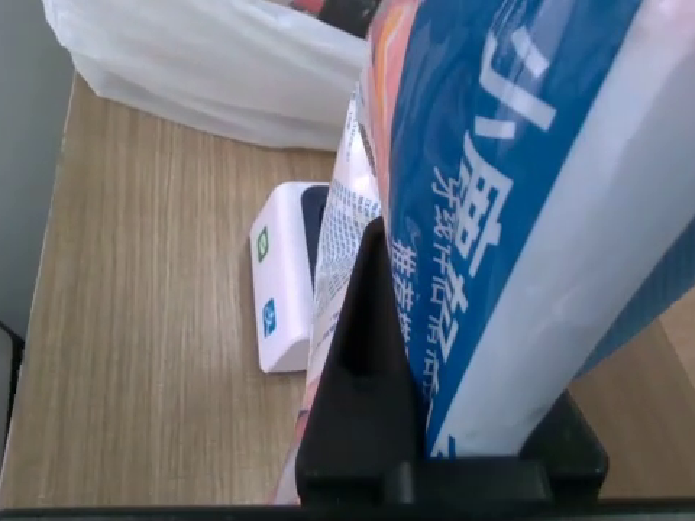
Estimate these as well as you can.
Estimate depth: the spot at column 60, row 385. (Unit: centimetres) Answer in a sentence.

From the viewpoint of this photo, the spot at column 60, row 385 is 21.1 centimetres away.

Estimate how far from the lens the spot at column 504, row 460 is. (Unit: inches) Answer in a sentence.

Seen from the camera, the spot at column 504, row 460 lies at a depth of 2.5 inches.

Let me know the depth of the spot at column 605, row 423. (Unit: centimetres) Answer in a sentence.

Seen from the camera, the spot at column 605, row 423 lies at a depth of 32.1 centimetres.

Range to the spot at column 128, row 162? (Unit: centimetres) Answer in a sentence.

The spot at column 128, row 162 lies at roughly 28.4 centimetres from the camera.

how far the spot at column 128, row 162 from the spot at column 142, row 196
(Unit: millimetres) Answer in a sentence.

The real-world distance between the spot at column 128, row 162 and the spot at column 142, row 196 is approximately 26 millimetres.

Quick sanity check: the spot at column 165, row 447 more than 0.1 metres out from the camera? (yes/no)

yes

